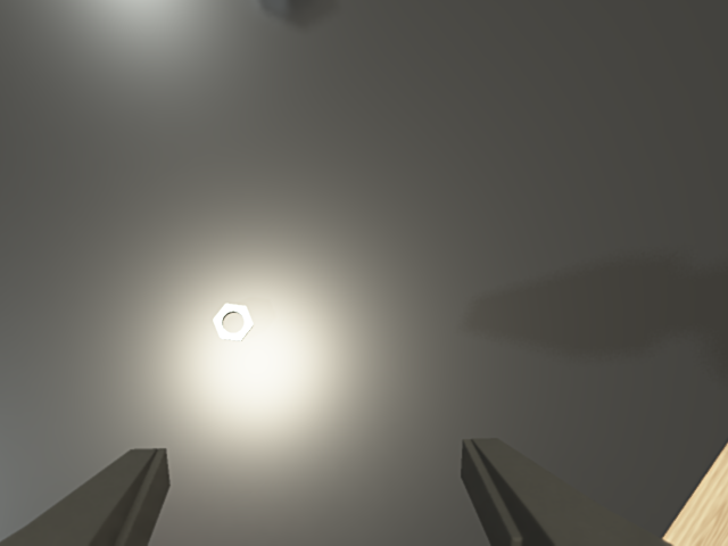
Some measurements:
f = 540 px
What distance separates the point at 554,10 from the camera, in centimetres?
25.9 centimetres
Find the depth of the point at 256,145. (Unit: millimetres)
220 millimetres
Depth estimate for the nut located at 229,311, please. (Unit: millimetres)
199 millimetres
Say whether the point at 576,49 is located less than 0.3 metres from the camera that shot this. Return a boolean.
true
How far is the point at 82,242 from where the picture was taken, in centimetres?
20.0 centimetres
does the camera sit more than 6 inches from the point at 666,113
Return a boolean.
true
